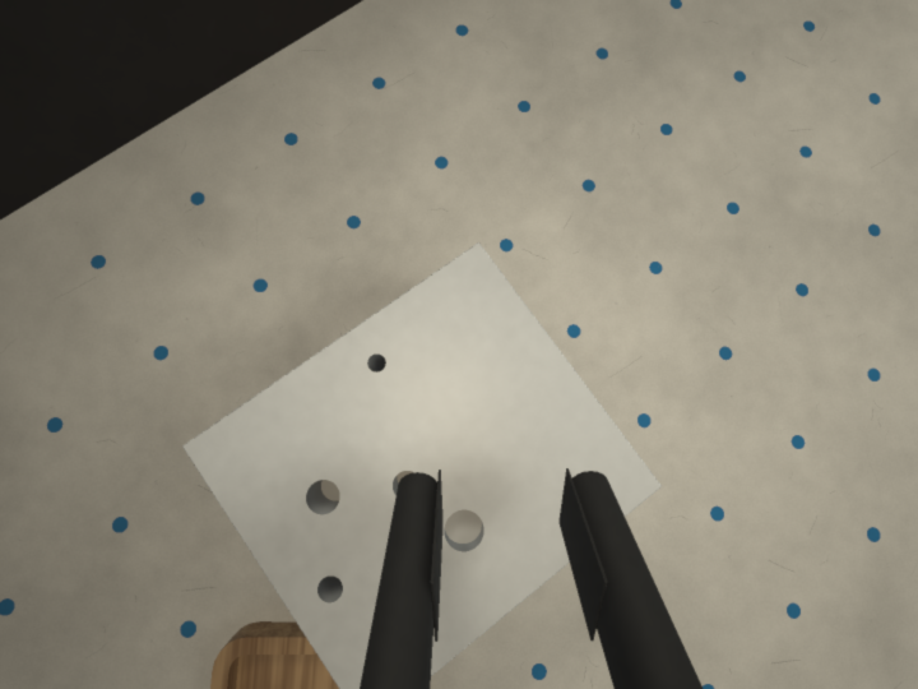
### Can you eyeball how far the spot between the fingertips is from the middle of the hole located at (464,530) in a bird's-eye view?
roughly 18 millimeters

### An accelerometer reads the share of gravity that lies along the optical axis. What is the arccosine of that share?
roughly 7 deg

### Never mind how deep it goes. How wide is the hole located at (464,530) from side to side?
roughly 13 millimeters

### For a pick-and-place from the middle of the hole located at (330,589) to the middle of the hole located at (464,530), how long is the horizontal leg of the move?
roughly 44 millimeters

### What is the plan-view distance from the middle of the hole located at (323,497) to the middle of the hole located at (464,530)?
roughly 46 millimeters

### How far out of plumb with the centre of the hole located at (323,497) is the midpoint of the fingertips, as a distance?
roughly 53 millimeters

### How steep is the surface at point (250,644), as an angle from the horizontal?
roughly 0 deg

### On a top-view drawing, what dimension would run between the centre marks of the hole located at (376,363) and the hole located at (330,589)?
roughly 70 millimeters

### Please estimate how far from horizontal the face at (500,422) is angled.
roughly 0 deg

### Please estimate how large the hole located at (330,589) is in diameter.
roughly 8 millimeters

